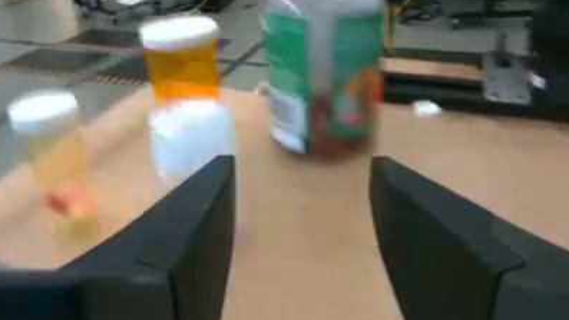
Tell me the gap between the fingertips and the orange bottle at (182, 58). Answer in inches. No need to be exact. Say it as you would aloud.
seven inches
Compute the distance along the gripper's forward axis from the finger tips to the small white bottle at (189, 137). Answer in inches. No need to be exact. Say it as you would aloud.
two inches
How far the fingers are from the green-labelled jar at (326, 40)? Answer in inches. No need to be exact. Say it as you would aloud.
five inches
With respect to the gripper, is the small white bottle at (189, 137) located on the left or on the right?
left
